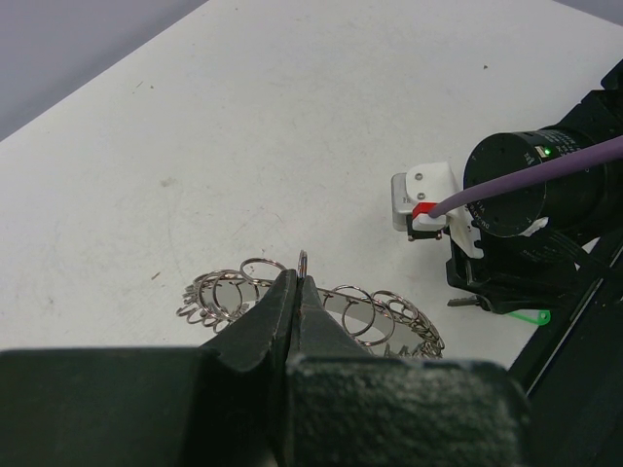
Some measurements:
1. what is distance of the point at (341, 33) to the camera
(in millimetres)
Roughly 601 mm.
2. The point at (69, 212): more than 360 mm from the lens or not?
Yep.
3. the depth at the point at (555, 44)? (in millimetres)
Roughly 557 mm.
4. Is the point at (553, 409) in front of the point at (150, 145), as seen from the camera?
Yep.
5. Tell me how far it is between the point at (553, 409) and the point at (443, 268). (in millimetres)
Roughly 164 mm.
